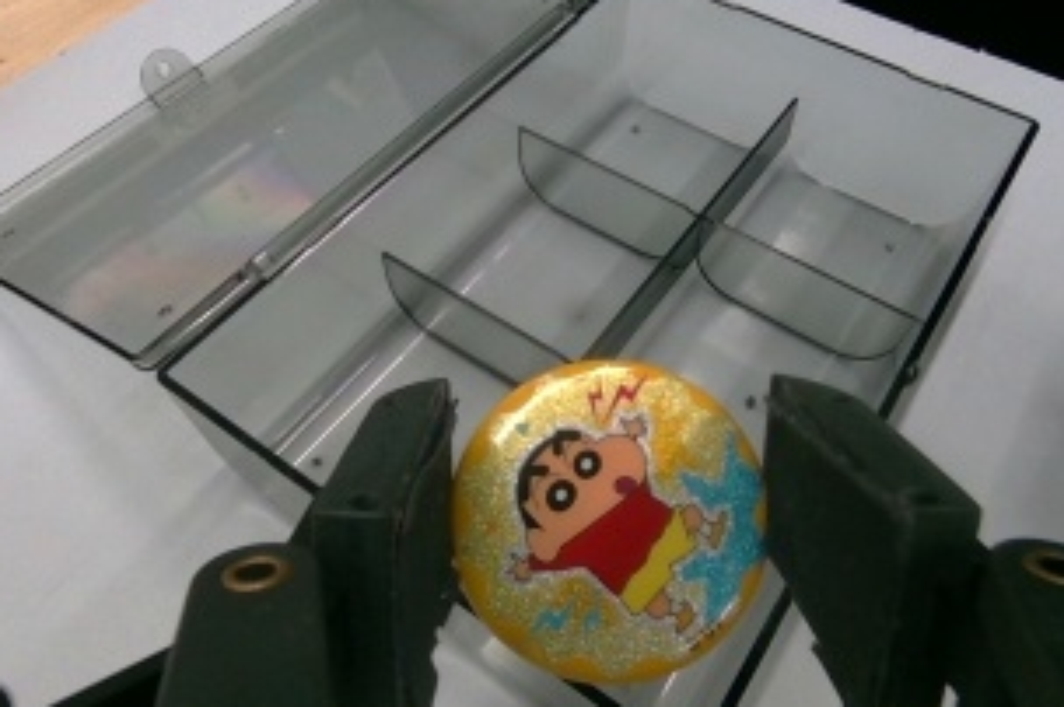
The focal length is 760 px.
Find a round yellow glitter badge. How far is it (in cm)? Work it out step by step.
Position in the image: (607, 474)
Endpoints: (609, 362), (609, 680)
Apparent size = 680 - 362 = 318 px
Real size ≈ 3.7 cm
Depth = focal length × real size / apparent size = 760 × 3.7 / 318 = 8.8 cm
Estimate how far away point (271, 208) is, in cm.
23.0
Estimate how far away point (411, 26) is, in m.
0.277
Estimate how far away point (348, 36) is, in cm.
27.3
